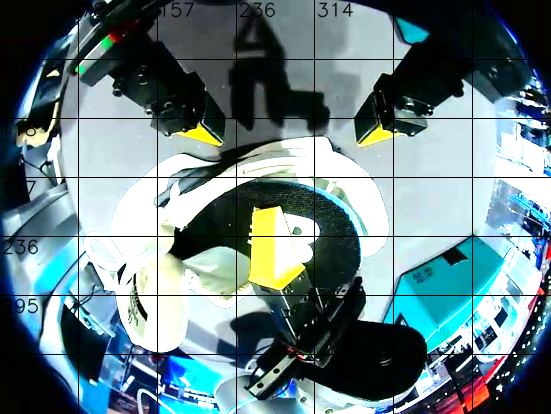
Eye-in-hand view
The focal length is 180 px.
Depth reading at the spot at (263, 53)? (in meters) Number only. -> 0.138
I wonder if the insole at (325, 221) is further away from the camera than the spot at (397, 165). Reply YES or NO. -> NO
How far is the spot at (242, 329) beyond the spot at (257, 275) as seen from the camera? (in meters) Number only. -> 0.230
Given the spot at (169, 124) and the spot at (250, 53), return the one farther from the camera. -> spot at (250, 53)
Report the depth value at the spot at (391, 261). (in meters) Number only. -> 0.263
